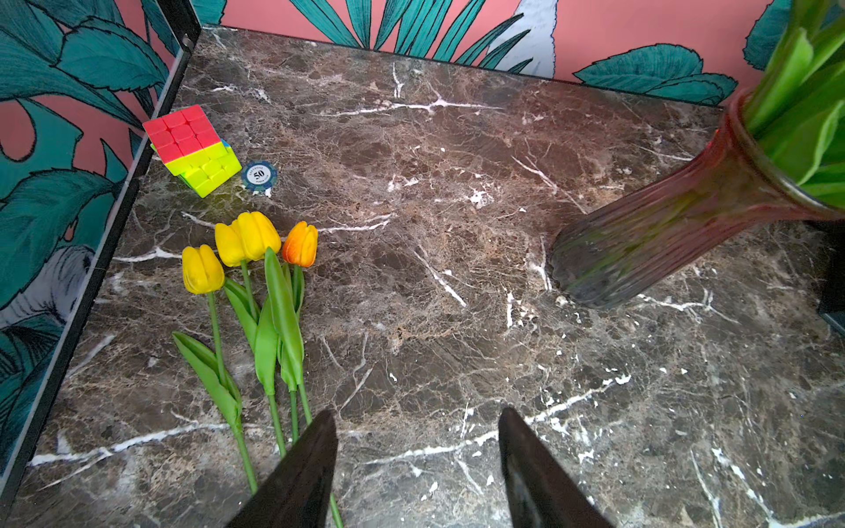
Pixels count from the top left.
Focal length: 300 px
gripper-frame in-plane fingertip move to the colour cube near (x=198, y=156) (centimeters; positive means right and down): (-22.0, -3.6)
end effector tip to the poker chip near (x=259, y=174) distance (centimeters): 35.0
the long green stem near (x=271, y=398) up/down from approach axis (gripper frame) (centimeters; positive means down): 14.2
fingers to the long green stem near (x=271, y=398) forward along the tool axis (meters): 0.123
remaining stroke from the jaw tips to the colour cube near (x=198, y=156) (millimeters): 249
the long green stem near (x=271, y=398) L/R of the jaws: left
